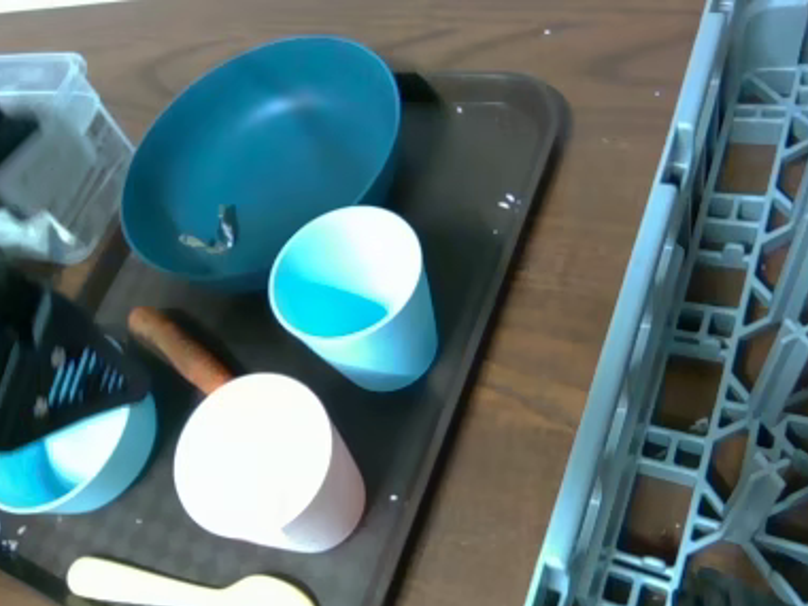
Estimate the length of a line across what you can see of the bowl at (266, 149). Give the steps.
Physical span ≈ 20.0 cm
Opposite edges: (136, 252), (387, 69)
Apparent span = √((387 − 136)² + (252 − 69)²) = 311 px
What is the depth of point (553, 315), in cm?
37.4
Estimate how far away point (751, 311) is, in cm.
32.6
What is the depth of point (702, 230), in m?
0.347
